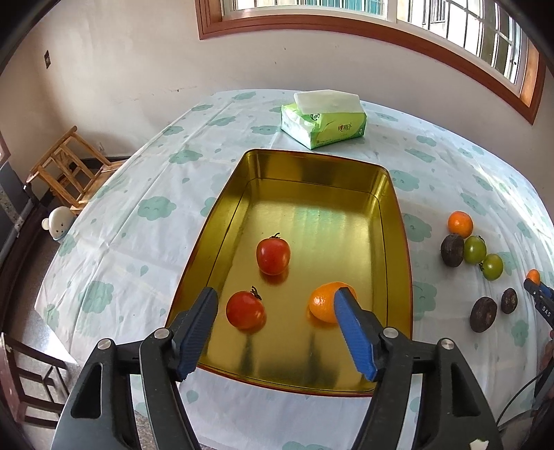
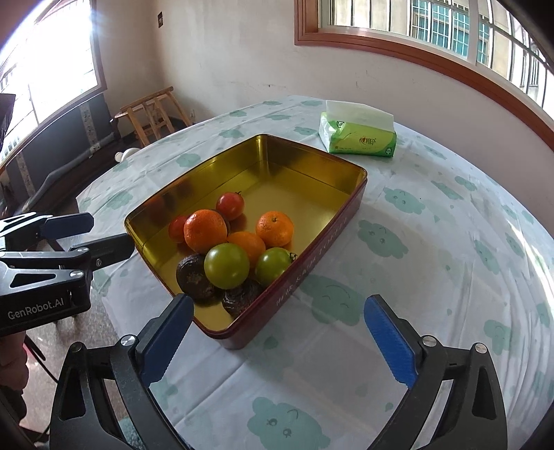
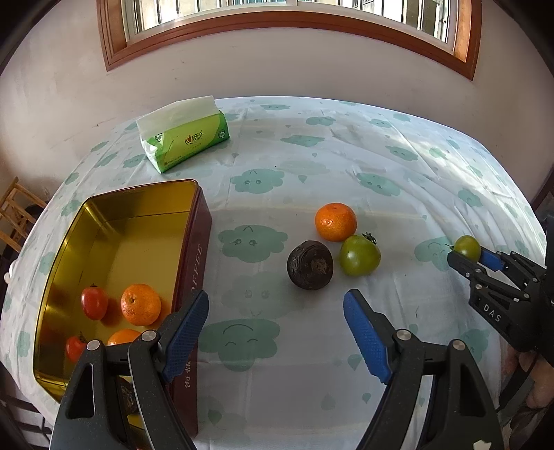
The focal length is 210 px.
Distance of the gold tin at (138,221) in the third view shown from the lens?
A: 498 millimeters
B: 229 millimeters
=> B
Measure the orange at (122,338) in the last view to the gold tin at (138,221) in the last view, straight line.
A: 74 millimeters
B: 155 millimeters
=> B
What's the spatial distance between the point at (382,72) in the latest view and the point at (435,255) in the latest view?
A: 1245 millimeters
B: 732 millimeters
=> B
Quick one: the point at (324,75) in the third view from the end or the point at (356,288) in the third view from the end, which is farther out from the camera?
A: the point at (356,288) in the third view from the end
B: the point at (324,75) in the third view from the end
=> B
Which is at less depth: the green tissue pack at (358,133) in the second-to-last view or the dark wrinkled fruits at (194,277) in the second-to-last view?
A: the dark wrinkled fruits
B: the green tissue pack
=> A
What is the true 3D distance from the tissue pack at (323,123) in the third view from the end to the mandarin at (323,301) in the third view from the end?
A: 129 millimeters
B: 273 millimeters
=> B
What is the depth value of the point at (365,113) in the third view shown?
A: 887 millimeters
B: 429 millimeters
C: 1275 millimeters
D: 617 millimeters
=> B
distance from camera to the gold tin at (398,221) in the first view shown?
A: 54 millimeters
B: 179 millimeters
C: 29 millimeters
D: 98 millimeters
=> B
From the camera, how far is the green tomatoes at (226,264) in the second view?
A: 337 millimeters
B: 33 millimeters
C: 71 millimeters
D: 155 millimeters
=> D
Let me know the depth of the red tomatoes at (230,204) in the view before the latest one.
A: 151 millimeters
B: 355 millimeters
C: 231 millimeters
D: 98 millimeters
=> C
